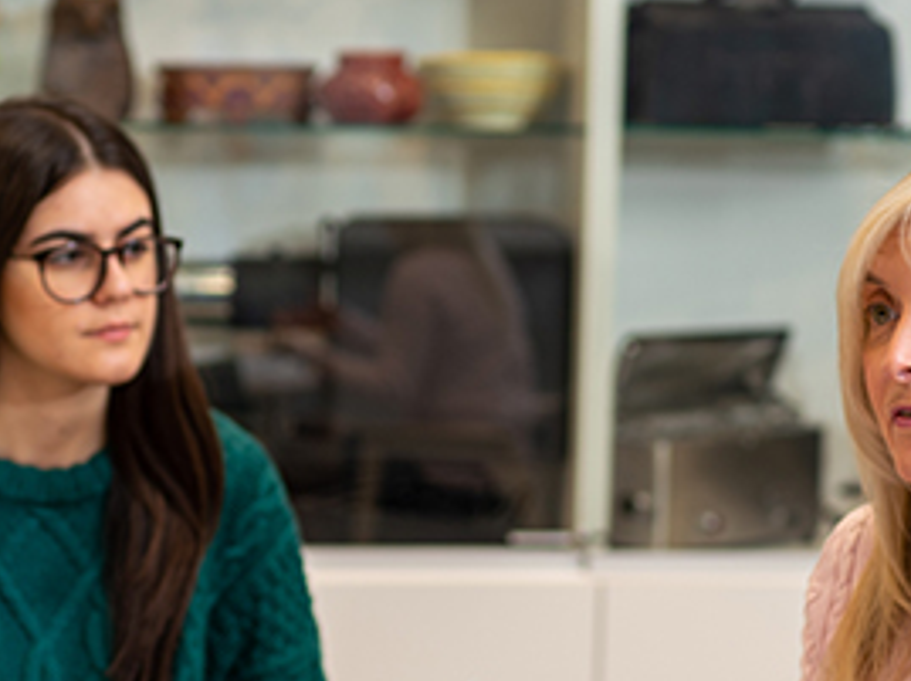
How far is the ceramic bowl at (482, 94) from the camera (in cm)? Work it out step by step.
Edge pixels: (419, 71), (561, 74)
Physical span: about 22.6 cm
Apparent span = sqrt((561 - 419)^2 + (74 - 71)^2) = 142 px
Focal length: about 1800 px
Depth = focal length * physical span / apparent span = 1800 * 22.6 / 142 = 286.5 cm
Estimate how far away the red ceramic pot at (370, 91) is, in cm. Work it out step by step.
Edge pixels: (319, 91), (421, 91)
Physical span: about 16.5 cm
Apparent span = 421 - 319 = 102 px
Depth = focal length * physical span / apparent span = 1800 * 16.5 / 102 = 291.2 cm
